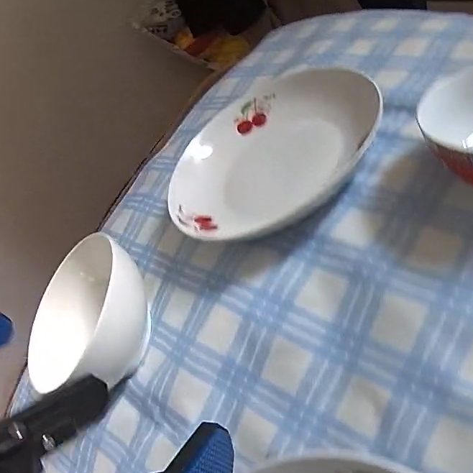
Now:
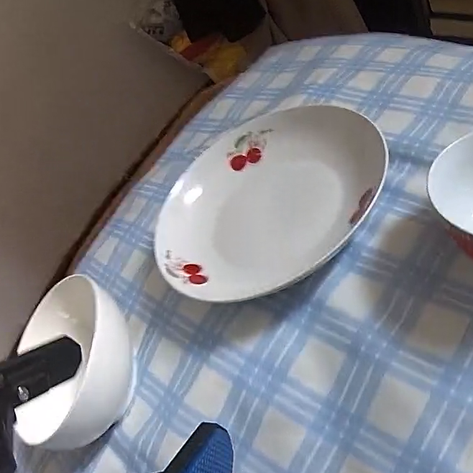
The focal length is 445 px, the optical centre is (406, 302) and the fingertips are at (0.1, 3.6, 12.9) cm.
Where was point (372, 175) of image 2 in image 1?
[369, 122]
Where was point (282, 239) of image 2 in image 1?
[286, 185]
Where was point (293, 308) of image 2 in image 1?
[299, 245]
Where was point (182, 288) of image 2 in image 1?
[194, 234]
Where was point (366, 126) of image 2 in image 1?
[363, 82]
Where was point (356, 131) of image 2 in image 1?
[354, 88]
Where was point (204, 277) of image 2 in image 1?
[214, 226]
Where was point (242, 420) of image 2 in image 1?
[251, 352]
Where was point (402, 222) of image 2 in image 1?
[399, 161]
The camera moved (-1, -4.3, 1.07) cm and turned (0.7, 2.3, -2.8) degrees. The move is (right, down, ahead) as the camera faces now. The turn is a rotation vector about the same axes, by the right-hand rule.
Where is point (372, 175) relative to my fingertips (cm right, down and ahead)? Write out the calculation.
In image 1: (369, 122)
Lens distortion: too large to triangulate
Depth by eye ≈ 29.6 cm
Right of the camera ≈ -2.3 cm
Down from the camera ≈ -8.7 cm
From the fingertips = (right, down, depth) - fingertips = (-2.3, -8.7, 29.6) - (0.1, 3.6, 12.9) = (-2.4, -12.3, 16.7) cm
Would the fingertips close on that exact spot? no
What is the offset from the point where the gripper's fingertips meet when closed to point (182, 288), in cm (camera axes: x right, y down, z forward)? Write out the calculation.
In image 1: (194, 234)
Lens distortion: too large to triangulate
Depth by eye ≈ 26.7 cm
Right of the camera ≈ -14.8 cm
Down from the camera ≈ -0.9 cm
From the fingertips = (right, down, depth) - fingertips = (-14.8, -0.9, 26.7) - (0.1, 3.6, 12.9) = (-14.9, -4.5, 13.8) cm
Would the fingertips close on that exact spot? no
